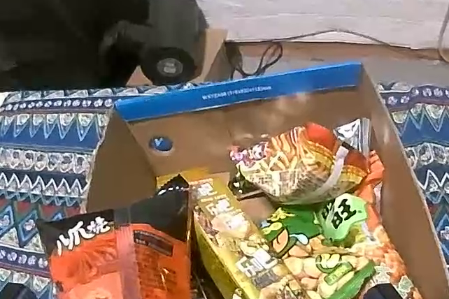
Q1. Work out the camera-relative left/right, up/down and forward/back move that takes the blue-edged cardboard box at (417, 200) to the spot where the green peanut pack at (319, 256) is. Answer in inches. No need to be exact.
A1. 2 in left, then 1 in down, then 1 in forward.

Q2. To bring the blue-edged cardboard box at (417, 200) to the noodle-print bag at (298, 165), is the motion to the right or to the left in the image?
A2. Left.

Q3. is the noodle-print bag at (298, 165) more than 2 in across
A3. Yes.

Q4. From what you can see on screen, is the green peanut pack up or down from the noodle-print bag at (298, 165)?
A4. Down.

